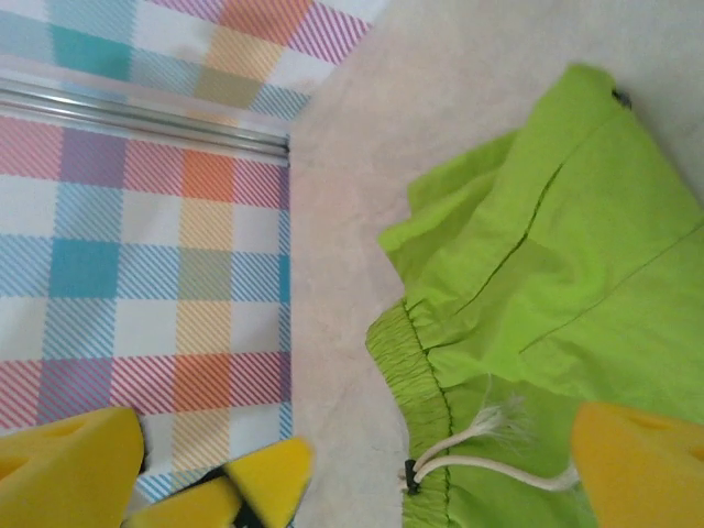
Prompt: Of the point at (202, 108) and the point at (462, 491), which sits deeper in the scene?
Response: point at (202, 108)

Prompt: Work out how far the point at (191, 51) is from the camera's viewpoint. (in inches)
Response: 22.1

Prompt: Which one is less deep in the scene, the point at (107, 497) or the point at (523, 474)?
Response: point at (107, 497)

Prompt: Tell me: the point at (408, 117) or the point at (125, 490), which is nearer the camera?
Response: point at (125, 490)

Prompt: How far are the point at (202, 108) and the point at (107, 497) from each other, in inches?
Response: 27.8

Prompt: Distance between the point at (462, 491) and the point at (408, 117) please
(in inches)
Response: 13.4

